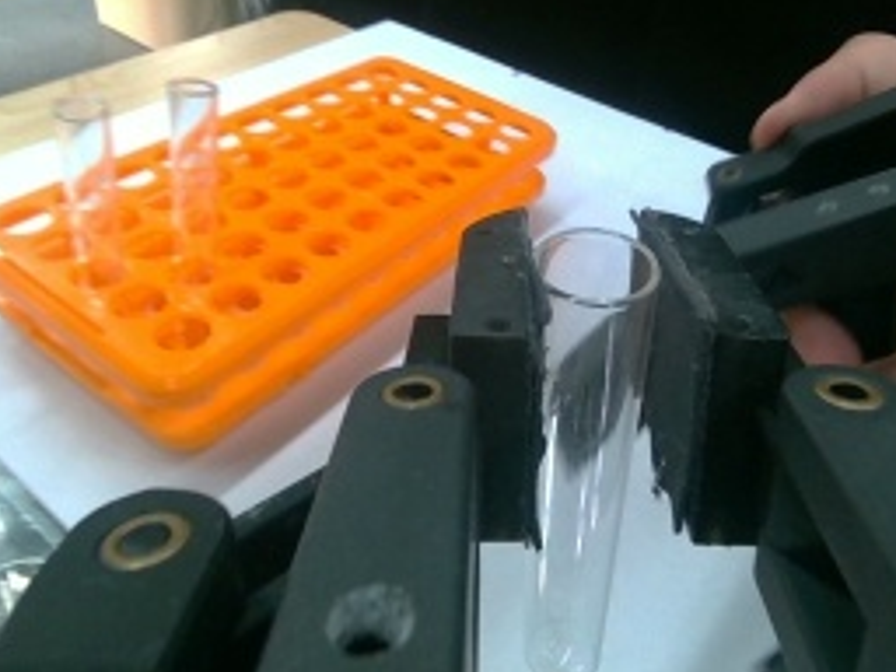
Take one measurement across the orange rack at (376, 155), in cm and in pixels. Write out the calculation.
Actual size ≈ 23.9 cm
Opposite edges: (40, 349), (551, 145)
Size in pixels = sqrt((551 - 40)^2 + (349 - 145)^2) = 550 px
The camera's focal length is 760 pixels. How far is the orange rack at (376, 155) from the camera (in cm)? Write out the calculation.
Depth = focal length * actual size / size in pixels = 760 * 23.9 / 550 = 33.0 cm
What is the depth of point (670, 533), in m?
0.267
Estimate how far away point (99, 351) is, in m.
0.241
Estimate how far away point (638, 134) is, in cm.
50.9
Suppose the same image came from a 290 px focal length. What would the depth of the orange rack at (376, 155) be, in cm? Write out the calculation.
Depth = focal length * actual size / size in pixels = 290 * 23.9 / 550 = 12.6 cm
